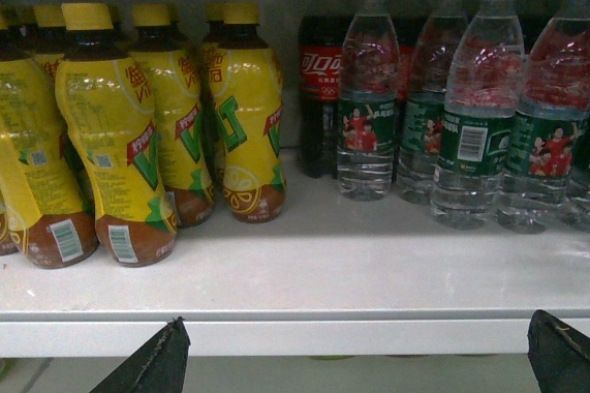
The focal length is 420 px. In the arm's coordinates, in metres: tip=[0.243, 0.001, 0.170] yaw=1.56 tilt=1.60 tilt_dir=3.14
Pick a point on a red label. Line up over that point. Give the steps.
Red label: at (319, 90)
Spot straight below the gripper: below the picture
Gap right in the picture: about -0.006 m
Gap up in the picture: about 0.428 m
Picture right, in the arm's axes = (cos(yaw), sin(yaw)) = (cos(1.56), sin(1.56)) = (0.011, 1.000)
Picture up, in the arm's axes = (-sin(yaw), cos(yaw)) = (-1.000, 0.011)
Move = gap right * picture right + gap up * picture up = -0.006 * (0.011, 1.000) + 0.428 * (-1.000, 0.011) = (-0.428, -0.001) m
Target = tip + move = (0.243, 0.001) + (-0.428, -0.001) = (-0.185, 0.000) m
Distance to move = sqrt((-0.428)^2 + (-0.001)^2) = 0.428 m
Already lined up (within 0.02 m)? 0.428 >= 0.02, so no
